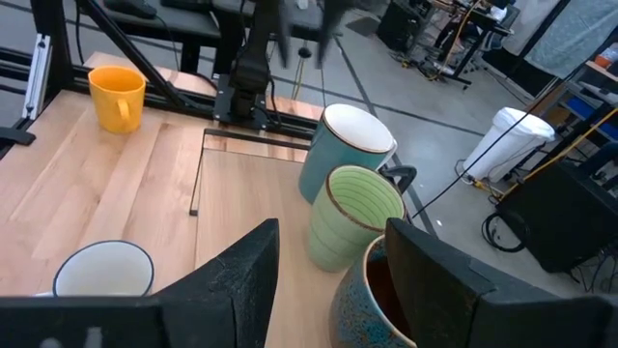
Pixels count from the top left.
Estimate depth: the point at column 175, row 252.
Close to 46.7 centimeters.

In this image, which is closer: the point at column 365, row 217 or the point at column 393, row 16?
I'd say the point at column 365, row 217.

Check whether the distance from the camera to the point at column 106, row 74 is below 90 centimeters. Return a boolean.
True

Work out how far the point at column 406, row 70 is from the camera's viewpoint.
444.2 centimeters or so.

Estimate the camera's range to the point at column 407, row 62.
454.9 centimeters.

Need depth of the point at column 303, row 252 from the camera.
It's about 36.7 centimeters away.

